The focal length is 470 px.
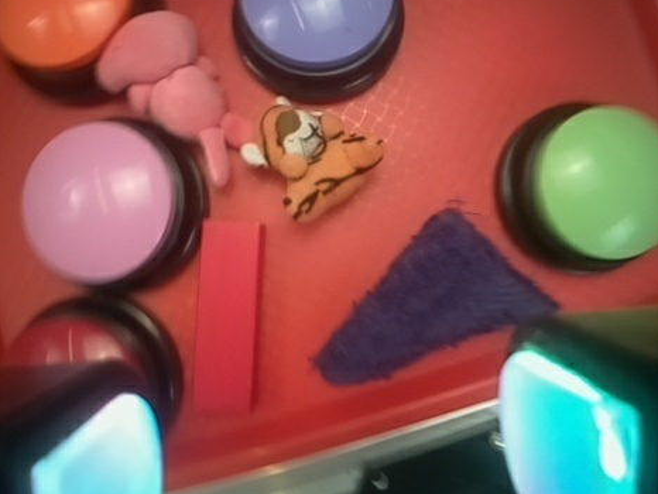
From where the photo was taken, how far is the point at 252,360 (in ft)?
0.740

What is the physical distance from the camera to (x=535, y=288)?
22.4cm

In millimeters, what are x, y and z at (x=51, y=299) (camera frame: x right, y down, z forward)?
(-141, 27, 235)

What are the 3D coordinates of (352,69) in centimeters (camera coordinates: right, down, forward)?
(1.1, -8.3, 21.4)

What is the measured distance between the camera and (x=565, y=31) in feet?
0.778

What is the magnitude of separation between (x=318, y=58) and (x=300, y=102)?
33mm

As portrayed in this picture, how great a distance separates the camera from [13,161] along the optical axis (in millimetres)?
235

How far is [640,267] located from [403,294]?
0.130m

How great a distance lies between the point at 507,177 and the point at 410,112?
0.059 m

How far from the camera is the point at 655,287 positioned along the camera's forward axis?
9.26 inches

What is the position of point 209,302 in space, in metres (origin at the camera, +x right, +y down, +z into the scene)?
(-0.057, 0.027, 0.224)

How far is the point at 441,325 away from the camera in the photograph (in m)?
0.216

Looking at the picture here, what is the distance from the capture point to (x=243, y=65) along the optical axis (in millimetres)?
236

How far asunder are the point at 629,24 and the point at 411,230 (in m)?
0.169

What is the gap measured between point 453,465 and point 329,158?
15.5 cm

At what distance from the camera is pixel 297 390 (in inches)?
9.21

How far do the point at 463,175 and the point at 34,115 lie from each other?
22.6 centimetres

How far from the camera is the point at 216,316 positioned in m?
0.224
